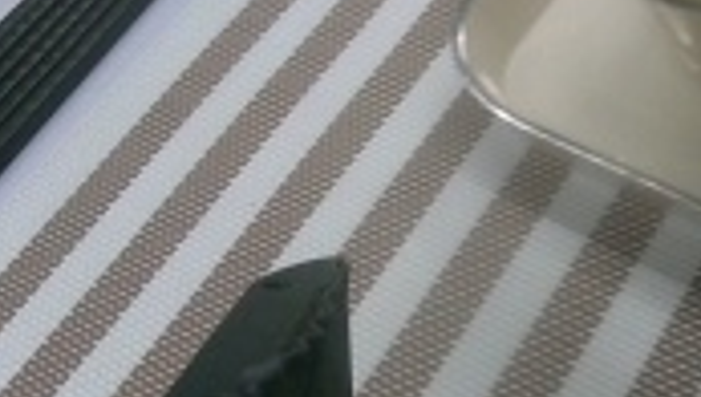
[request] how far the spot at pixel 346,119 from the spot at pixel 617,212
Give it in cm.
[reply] 6.8
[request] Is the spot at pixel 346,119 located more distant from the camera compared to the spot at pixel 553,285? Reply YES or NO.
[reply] YES
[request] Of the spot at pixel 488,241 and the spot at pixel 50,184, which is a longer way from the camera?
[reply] spot at pixel 50,184
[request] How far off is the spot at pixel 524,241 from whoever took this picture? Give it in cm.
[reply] 17.9
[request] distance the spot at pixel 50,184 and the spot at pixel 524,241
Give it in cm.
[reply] 11.6
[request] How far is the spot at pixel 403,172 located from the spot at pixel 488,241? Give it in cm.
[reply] 2.7
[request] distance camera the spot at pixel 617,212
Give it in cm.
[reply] 17.7
